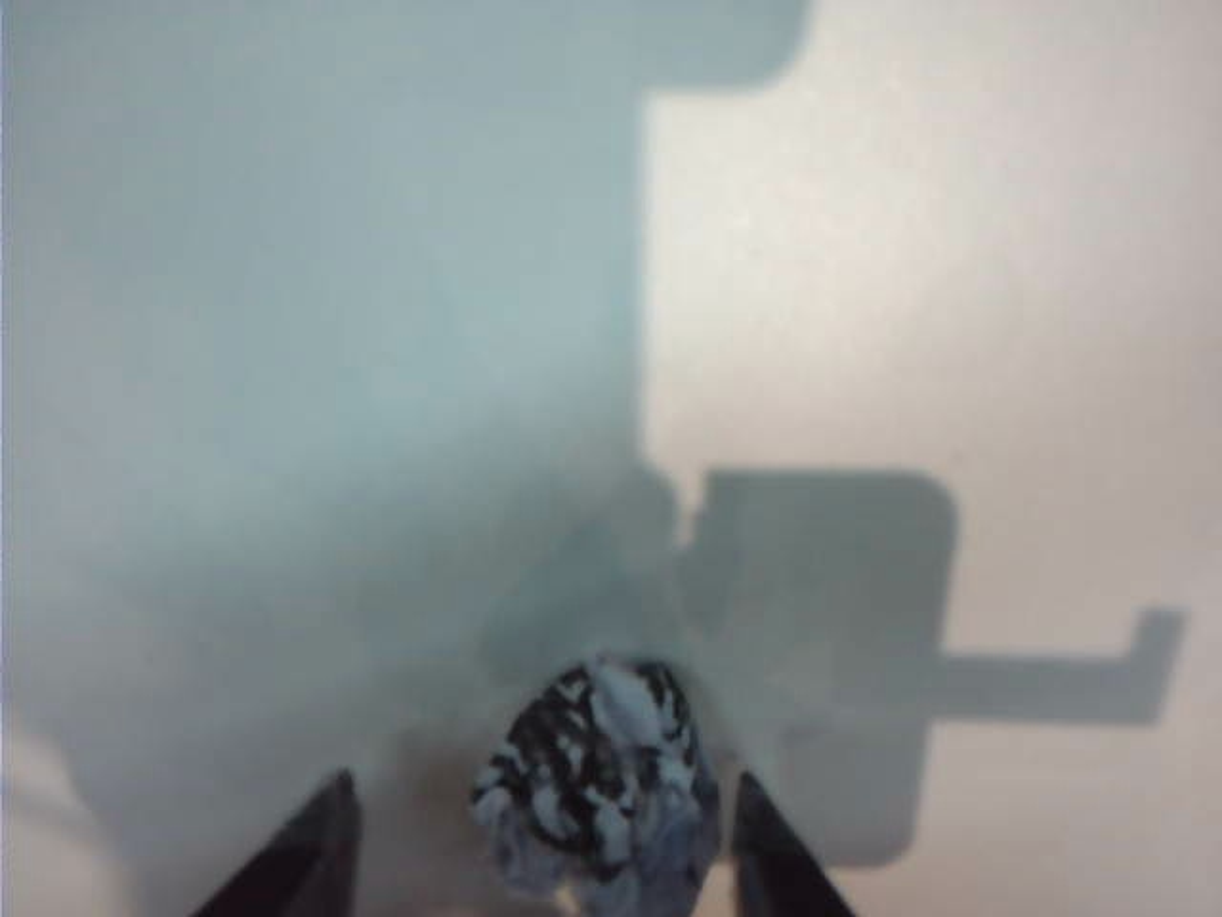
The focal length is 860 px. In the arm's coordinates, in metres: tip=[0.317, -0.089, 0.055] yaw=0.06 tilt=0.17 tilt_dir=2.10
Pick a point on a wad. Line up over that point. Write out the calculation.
Wad: pixel (602, 774)
Spot straight below the gripper: (554, 761)
Gap right in the picture ≈ 0.006 m
Gap up in the picture ≈ -0.001 m
Picture right, in the arm's axes = (cos(yaw), sin(yaw)) = (cos(0.06), sin(0.06)) = (0.998, 0.060)
Picture up, in the arm's axes = (-sin(yaw), cos(yaw)) = (-0.060, 0.998)
Move = gap right × picture right + gap up × picture up = 0.006 × (0.998, 0.060) + (-0.001) × (-0.060, 0.998) = (0.006, -0.001) m
Goal = tip + move = (0.317, -0.089) + (0.006, -0.001) = (0.323, -0.090) m
Distance to move = √(0.006² + (-0.001)²) = 0.006 m
Lined up before the move (within 0.02 m)? 0.006 < 0.02, so yes
